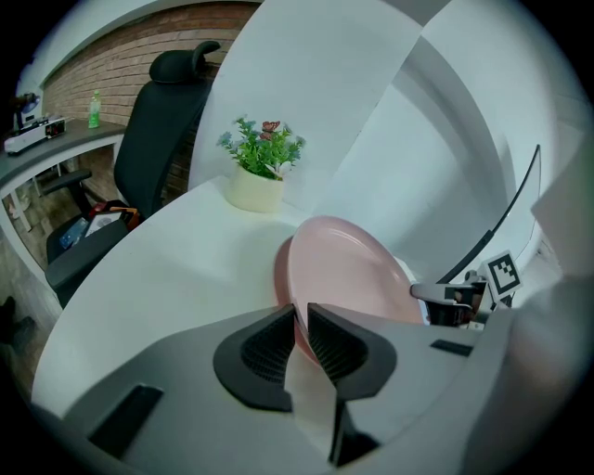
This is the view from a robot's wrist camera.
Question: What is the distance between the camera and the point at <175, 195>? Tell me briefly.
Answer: The point at <175, 195> sits about 58.6 centimeters away.

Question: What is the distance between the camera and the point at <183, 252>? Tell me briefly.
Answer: The point at <183, 252> sits about 14.9 centimeters away.

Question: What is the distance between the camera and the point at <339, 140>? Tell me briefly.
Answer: The point at <339, 140> sits about 30.3 centimeters away.

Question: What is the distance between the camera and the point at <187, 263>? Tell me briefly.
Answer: The point at <187, 263> sits about 14.4 centimeters away.

